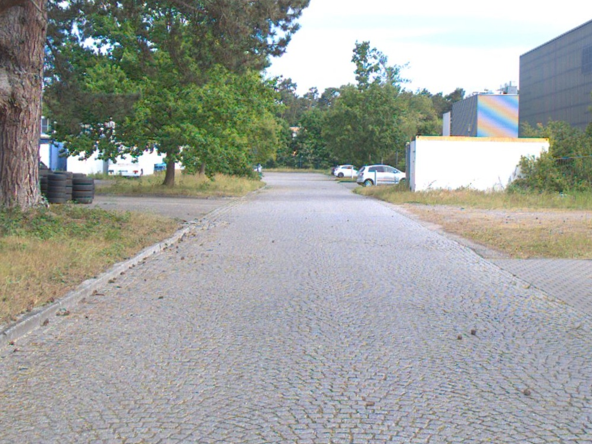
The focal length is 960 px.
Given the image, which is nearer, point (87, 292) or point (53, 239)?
point (87, 292)

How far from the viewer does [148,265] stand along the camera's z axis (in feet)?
49.5

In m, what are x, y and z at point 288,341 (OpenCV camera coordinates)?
(-0.06, 1.02, 8.65)

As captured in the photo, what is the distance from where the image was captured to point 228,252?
17.4 meters

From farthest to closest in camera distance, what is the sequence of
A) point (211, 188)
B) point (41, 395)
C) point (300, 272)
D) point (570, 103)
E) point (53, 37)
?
point (570, 103) > point (211, 188) > point (53, 37) > point (300, 272) > point (41, 395)

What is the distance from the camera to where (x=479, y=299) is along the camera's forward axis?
11.5 m

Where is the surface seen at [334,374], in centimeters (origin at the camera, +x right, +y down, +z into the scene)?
(29, 108, 721)

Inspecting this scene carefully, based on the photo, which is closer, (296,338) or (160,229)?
(296,338)

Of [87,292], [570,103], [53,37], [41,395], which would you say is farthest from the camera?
[570,103]

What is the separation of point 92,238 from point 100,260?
2693 millimetres

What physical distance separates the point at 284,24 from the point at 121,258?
1021 centimetres

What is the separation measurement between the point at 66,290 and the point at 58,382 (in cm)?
425

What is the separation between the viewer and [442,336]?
9.07 metres

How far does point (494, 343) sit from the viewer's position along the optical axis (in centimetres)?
884

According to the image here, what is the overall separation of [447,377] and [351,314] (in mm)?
3029

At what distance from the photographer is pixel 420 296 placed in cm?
1159

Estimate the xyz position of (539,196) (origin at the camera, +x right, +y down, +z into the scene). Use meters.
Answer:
(10.57, -1.08, 41.56)

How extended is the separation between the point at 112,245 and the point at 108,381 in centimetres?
936

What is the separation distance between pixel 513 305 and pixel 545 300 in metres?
0.63

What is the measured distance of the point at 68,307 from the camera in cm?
1055

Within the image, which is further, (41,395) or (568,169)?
(568,169)

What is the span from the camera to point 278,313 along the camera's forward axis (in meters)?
10.1

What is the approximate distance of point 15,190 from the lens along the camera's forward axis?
18930mm
